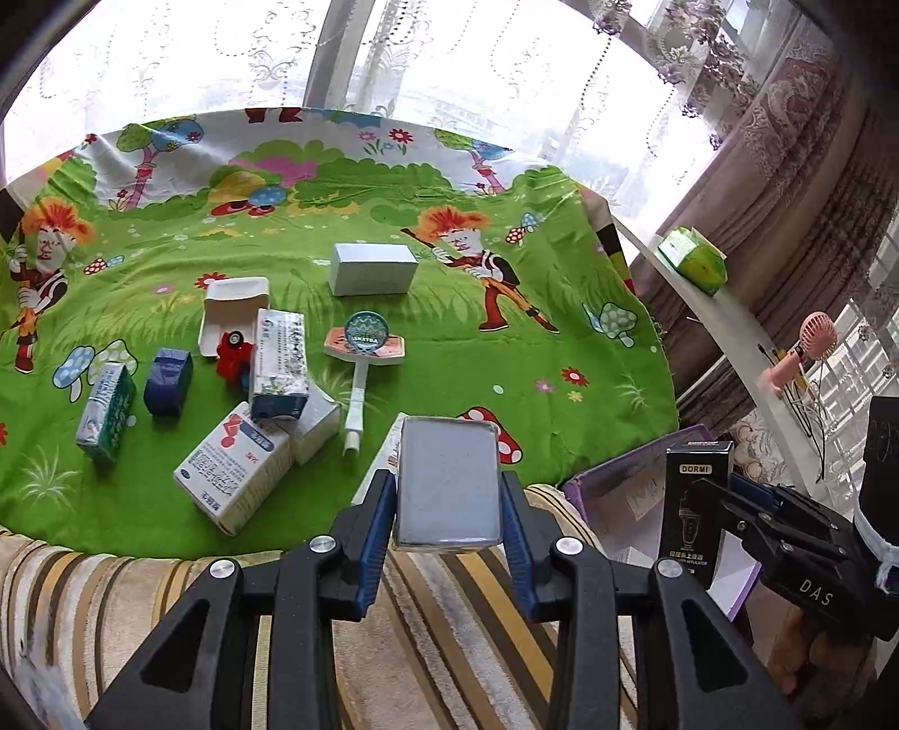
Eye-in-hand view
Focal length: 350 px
Of the blue-white carton located at (280,365) and the white-handled round tag located at (366,343), the one in front from the camera's view is the blue-white carton.
The dark blue box located at (167,382) appears at a camera distance of 19 cm.
The green tissue pack located at (694,259) and the white box located at (372,268) differ in depth, and the closer of them is the white box.
From the image, the width of the grey-white box located at (447,483) is estimated at 3 cm.
In camera coordinates, the open white case located at (234,315) has a depth of 26 cm.
